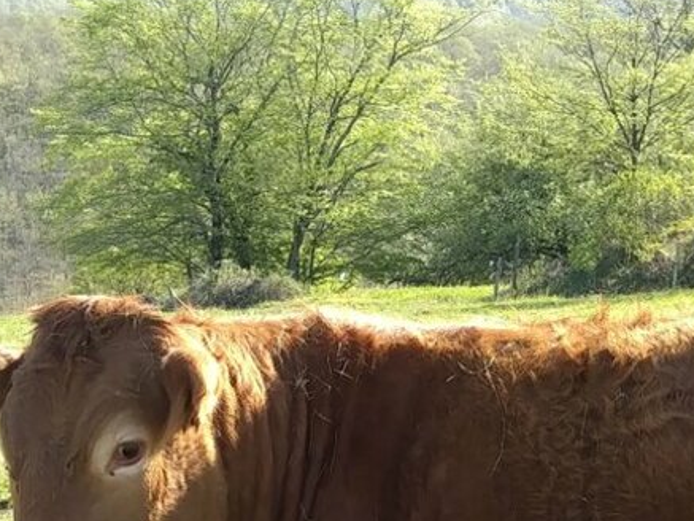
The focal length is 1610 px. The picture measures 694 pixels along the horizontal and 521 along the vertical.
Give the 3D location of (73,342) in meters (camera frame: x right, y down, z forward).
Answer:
(-0.73, 0.22, 4.34)

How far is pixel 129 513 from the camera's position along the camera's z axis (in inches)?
164

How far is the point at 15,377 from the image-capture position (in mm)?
4442

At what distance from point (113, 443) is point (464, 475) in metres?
0.92

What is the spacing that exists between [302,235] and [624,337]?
50.8m

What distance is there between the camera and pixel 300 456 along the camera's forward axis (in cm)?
450

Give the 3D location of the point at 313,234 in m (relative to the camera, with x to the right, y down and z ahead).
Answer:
(-1.12, -0.90, 55.16)

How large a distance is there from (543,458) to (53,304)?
1394 mm

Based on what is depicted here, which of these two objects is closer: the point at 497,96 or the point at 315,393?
the point at 315,393

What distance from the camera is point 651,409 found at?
4.14 meters

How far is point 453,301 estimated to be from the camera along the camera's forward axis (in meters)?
38.6

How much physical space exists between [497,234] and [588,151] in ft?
15.0

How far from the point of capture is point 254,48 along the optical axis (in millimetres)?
55016

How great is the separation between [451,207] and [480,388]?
44580 mm

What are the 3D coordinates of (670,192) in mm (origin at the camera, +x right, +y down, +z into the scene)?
(9323, -1938, 45937)

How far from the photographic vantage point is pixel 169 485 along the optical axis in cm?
423

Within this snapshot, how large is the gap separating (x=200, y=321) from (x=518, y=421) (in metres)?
0.98

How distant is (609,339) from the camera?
14.6ft

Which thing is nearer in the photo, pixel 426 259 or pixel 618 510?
pixel 618 510

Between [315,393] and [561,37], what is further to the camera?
[561,37]

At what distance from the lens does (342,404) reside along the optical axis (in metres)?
4.54
